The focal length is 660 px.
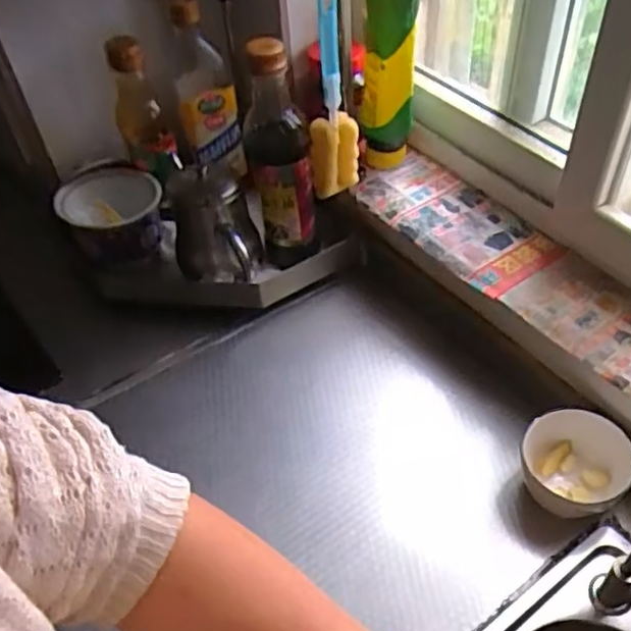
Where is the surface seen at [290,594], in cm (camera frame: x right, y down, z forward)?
(-1.5, 15.8, 36.0)

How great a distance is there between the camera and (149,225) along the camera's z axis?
0.866 metres

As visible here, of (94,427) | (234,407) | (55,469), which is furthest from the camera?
(234,407)

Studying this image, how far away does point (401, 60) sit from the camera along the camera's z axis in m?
0.762

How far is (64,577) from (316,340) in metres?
0.581

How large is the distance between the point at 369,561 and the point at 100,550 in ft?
1.249

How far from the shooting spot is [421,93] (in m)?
0.870

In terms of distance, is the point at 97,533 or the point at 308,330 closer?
the point at 97,533

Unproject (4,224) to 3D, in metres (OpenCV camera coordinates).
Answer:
(-0.471, -0.130, 1.108)

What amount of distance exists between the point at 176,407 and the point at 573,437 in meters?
0.452

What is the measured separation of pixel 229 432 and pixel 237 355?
12.4cm

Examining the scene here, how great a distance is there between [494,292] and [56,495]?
544 millimetres

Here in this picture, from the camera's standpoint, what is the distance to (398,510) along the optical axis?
2.223 feet

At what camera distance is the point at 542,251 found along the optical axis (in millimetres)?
767

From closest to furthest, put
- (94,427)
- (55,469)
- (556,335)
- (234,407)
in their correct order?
(55,469)
(94,427)
(556,335)
(234,407)

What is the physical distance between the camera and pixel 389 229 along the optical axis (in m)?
0.834

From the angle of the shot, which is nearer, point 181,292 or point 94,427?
point 94,427

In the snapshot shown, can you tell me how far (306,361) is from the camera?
828 mm

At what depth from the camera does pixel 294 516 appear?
66.3 cm

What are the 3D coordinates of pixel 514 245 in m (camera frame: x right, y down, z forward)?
(0.233, -0.081, 0.772)

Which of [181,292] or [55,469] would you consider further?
[181,292]

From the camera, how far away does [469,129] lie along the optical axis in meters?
0.842

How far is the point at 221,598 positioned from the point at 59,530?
0.100 meters
